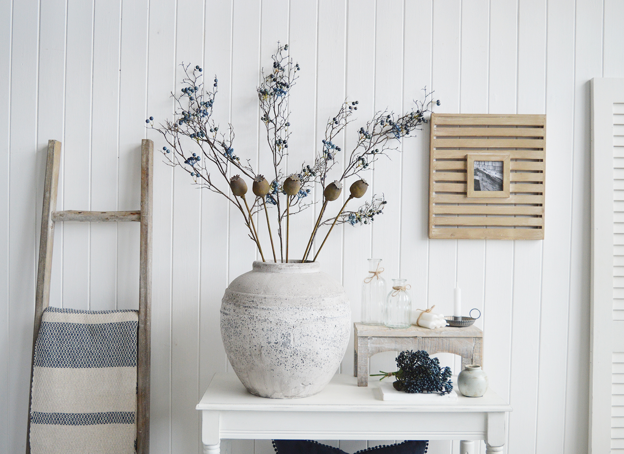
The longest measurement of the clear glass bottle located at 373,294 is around 0.20 m.
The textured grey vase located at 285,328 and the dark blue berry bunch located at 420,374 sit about 0.40 m from each other.
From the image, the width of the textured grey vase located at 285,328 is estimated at 0.35 m.
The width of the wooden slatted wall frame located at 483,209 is 0.36 m.
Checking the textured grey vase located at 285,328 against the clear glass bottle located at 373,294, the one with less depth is the textured grey vase.
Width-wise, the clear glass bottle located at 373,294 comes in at 0.07 m.
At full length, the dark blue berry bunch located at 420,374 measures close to 0.21 m.
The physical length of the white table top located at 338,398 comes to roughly 0.81 m.
